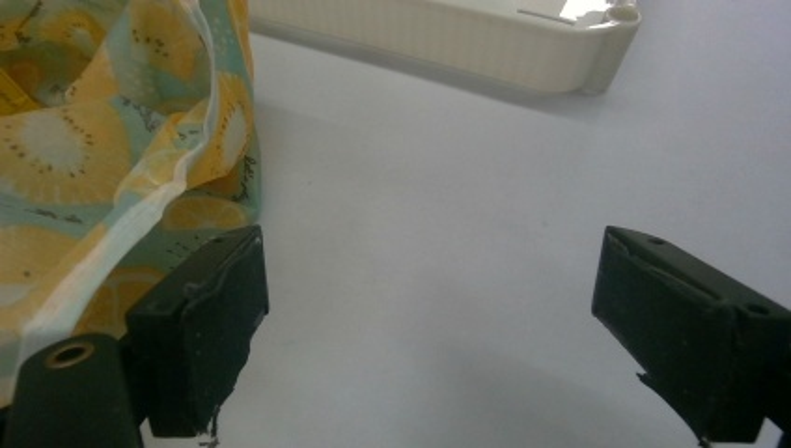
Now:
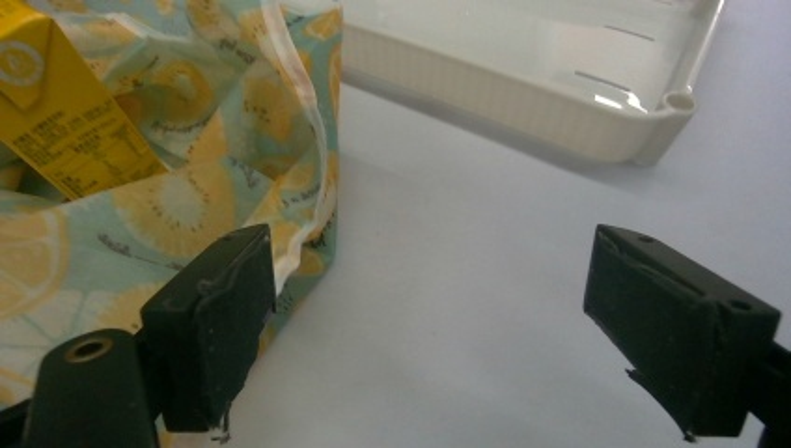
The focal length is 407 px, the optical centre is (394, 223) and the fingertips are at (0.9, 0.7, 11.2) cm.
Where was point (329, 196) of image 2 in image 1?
[233, 123]
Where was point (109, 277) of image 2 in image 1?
out of view
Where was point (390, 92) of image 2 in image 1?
[321, 42]
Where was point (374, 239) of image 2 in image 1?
[304, 189]
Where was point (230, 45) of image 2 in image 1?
out of view
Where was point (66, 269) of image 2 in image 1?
out of view
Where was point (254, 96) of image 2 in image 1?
[144, 24]
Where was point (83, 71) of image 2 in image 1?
out of view
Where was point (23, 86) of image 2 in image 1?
out of view
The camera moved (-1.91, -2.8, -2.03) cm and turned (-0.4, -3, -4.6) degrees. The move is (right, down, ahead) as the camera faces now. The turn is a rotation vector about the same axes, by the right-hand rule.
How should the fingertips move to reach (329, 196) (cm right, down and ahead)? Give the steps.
Match in image 1: (233, 123)
Lens distortion: small
With the camera's turn undone = (233, 123) rotated by (0.4, 3, 4.6) degrees = (265, 110)
Shift in y = 110 − 196 = -86 px
Pixels from centre = 110 − 223 = -113 px
Depth = (focal length × move down − pixels from centre × move ahead) / shift = (407 × (-2.8) − (-113) × (-2.03)) / (-86) = (-1139.6 − 229.39) / (-86) = -1368.99 / (-86) = 15.9 cm
Right of the camera = (x − centre x) × depth / focal length = (329 − 394) × 15.9 / 407 = -2.5 cm
Down from the camera = (y − centre y) × depth / focal length = (196 − 223) × 15.9 / 407 = -1.1 cm
Offset = (right, down, depth) − fingertips = (-2.5, -1.1, 15.9) − (0.9, 0.7, 11.2) = (-3.4, -1.8, 4.7) cm
Between the fingers? no
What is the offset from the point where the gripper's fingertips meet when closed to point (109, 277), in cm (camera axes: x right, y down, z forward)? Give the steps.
Match in image 1: out of view, so can't triangulate
Estimated depth ≈ 13.2 cm
Right of the camera ≈ -9.4 cm
Down from the camera ≈ 1.8 cm
Offset = (right, down, depth) − fingertips = (-9.4, 1.8, 13.2) − (0.9, 0.7, 11.2) = (-10.3, 1.1, 2.0) cm
Between the fingers? no
